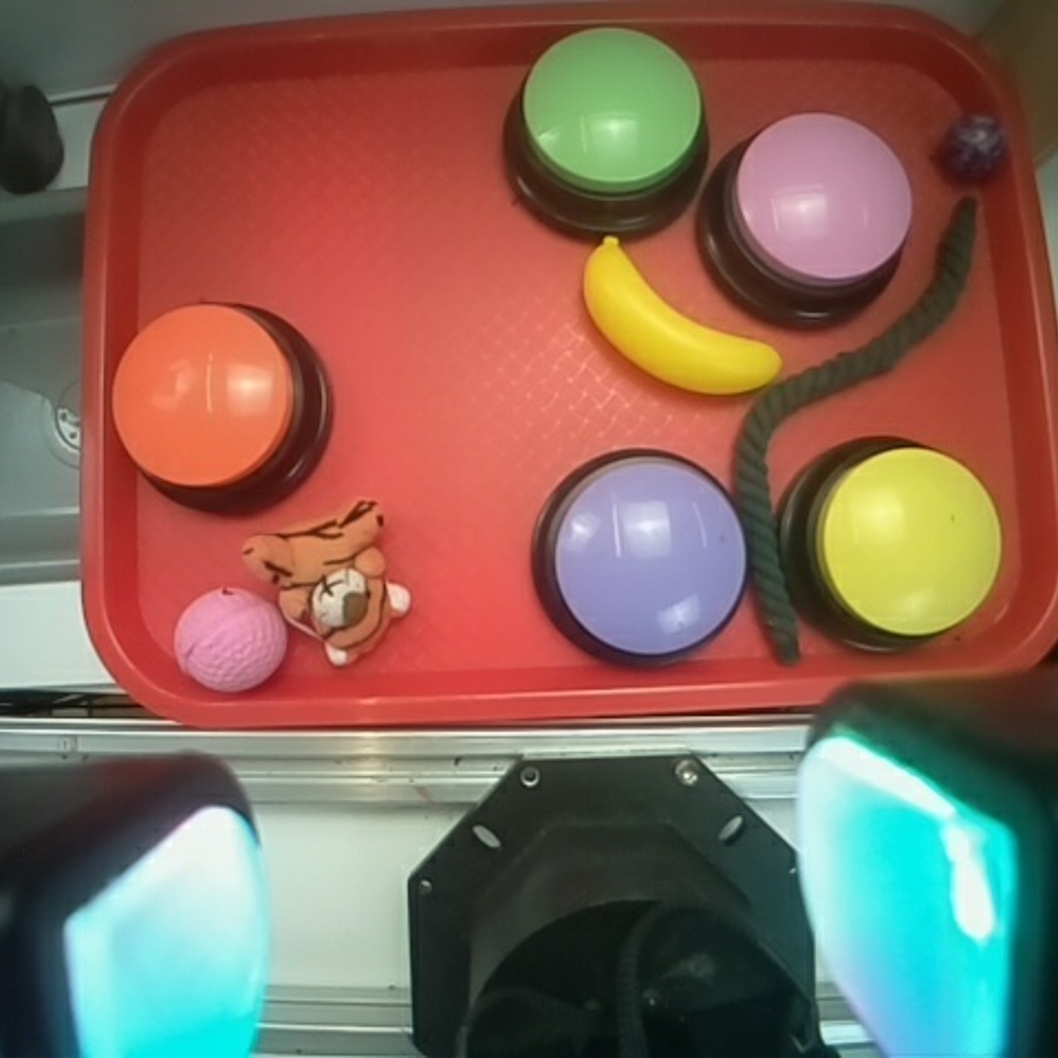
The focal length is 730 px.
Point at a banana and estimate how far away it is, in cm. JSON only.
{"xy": [671, 329], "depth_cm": 28.3}
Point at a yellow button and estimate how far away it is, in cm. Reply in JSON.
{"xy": [904, 536], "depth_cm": 26.8}
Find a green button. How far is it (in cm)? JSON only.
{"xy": [609, 109], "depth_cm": 27.3}
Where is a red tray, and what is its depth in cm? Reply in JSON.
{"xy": [424, 221], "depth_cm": 30.6}
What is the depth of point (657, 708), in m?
0.28
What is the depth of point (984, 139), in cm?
28.8
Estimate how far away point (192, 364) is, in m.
0.27
